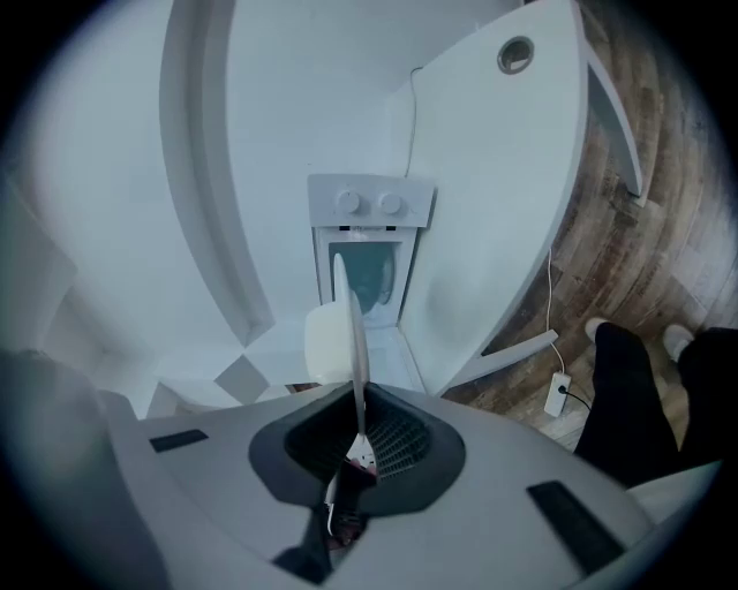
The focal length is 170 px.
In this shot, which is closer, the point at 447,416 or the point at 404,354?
the point at 447,416

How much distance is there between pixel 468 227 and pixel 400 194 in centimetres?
14.0

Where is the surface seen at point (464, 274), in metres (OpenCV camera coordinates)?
(0.166, -0.034, 0.280)

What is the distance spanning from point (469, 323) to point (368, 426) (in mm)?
251

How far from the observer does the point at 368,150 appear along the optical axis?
511mm

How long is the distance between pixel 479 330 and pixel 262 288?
867mm

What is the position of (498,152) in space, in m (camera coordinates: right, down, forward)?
(0.178, -0.194, 0.165)

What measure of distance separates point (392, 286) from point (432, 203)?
0.817 feet

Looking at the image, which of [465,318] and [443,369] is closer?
[465,318]

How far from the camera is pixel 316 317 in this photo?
13.3 cm

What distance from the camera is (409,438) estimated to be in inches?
2.41

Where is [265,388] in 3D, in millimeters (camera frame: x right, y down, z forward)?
(-681, 627, 970)

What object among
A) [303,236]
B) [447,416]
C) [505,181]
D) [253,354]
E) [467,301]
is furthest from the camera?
[253,354]

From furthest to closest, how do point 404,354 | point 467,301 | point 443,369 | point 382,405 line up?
point 404,354
point 443,369
point 467,301
point 382,405

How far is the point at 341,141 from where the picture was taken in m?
0.476

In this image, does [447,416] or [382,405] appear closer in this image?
[447,416]

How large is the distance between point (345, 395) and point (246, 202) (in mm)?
740

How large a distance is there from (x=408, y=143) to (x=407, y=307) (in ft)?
1.577

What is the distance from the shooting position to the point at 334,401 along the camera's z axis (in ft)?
0.258

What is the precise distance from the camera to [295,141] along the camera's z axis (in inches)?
17.53

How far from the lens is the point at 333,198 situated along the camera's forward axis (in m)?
0.283

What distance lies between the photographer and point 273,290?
79.0cm

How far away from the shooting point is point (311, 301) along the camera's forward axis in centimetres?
87.6
